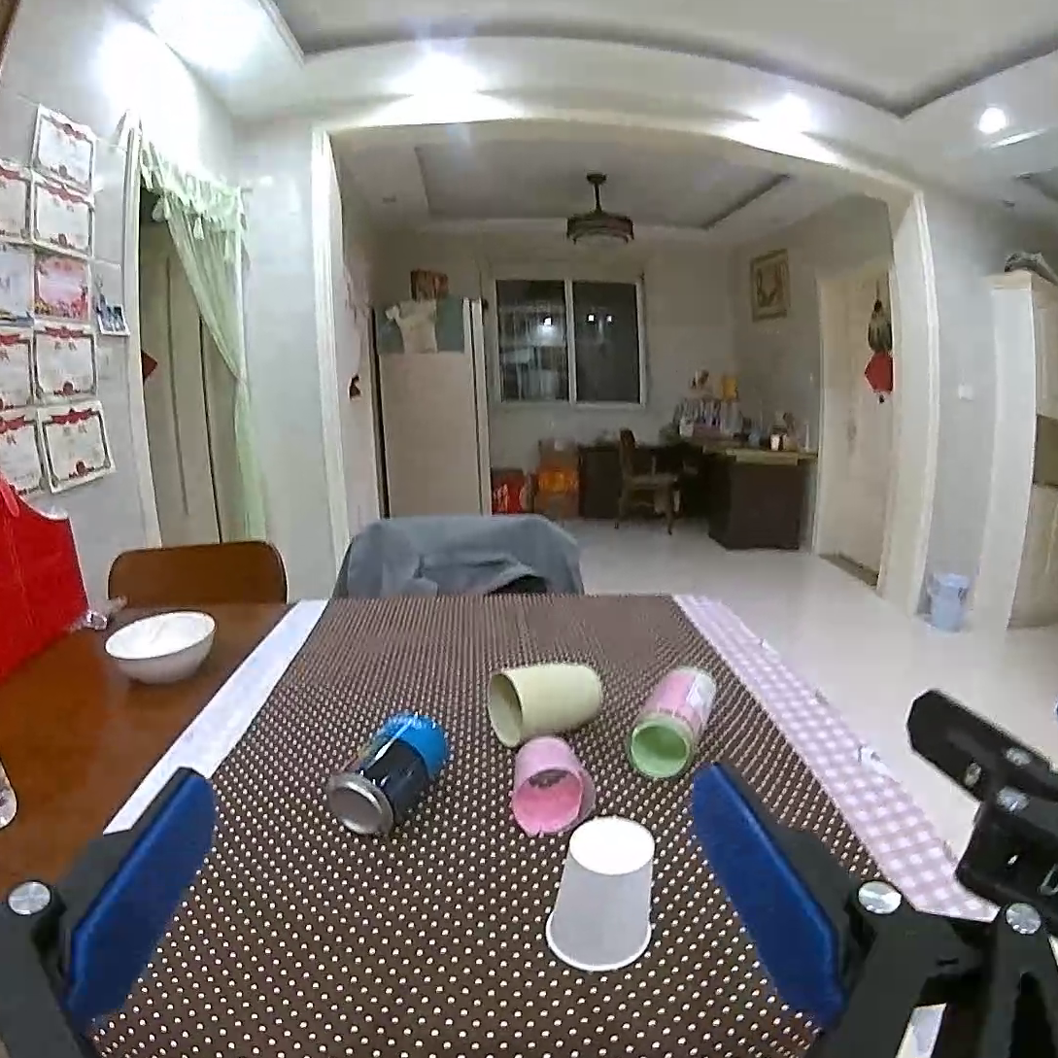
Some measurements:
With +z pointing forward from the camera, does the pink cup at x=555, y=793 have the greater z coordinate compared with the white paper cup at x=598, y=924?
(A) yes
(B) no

(A) yes

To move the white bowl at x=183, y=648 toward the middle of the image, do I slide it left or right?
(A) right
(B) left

(A) right

